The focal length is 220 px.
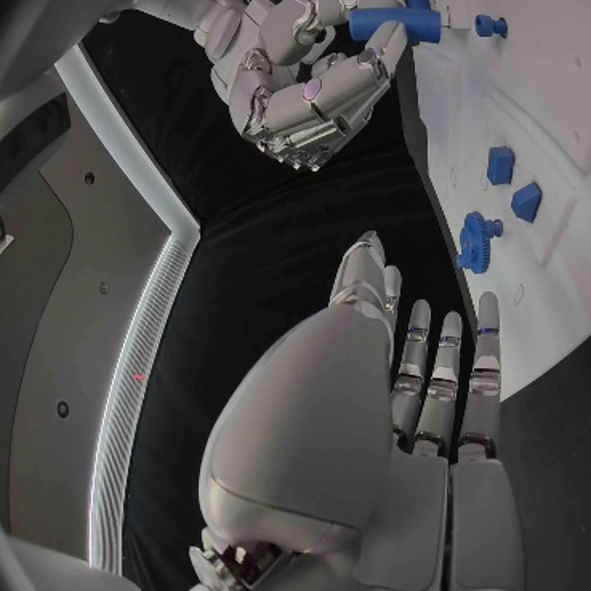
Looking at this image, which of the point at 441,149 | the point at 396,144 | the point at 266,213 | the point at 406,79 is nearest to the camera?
the point at 441,149

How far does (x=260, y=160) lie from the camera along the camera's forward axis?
130.0cm

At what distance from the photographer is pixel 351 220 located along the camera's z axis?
3.015ft

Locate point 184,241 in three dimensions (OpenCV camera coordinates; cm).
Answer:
(-86.2, -33.9, 158.7)

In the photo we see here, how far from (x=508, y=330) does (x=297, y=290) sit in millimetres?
769

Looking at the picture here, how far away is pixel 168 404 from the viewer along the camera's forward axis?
1027 millimetres

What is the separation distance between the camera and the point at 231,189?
147.3cm

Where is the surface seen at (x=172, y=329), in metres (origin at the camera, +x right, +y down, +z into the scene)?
(-0.817, 0.165, 1.327)

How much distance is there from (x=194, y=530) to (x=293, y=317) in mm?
827

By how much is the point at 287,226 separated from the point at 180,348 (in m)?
0.82

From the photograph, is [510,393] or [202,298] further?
[202,298]

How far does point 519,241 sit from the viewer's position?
0.11m

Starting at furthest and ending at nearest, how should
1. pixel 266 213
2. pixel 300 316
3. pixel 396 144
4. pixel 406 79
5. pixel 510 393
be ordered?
pixel 266 213 → pixel 396 144 → pixel 300 316 → pixel 406 79 → pixel 510 393

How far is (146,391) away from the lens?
1.23 m

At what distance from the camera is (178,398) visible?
3.279 ft

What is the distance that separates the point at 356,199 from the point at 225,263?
31.57 inches

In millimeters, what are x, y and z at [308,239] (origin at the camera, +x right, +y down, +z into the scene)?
(57, -207, 999)

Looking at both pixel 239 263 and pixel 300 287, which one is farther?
pixel 239 263

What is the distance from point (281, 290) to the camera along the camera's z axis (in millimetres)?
934

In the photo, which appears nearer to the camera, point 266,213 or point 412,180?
point 412,180

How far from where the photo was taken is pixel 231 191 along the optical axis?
4.868ft

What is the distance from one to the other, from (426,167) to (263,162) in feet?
3.76

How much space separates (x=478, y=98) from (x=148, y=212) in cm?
167.9
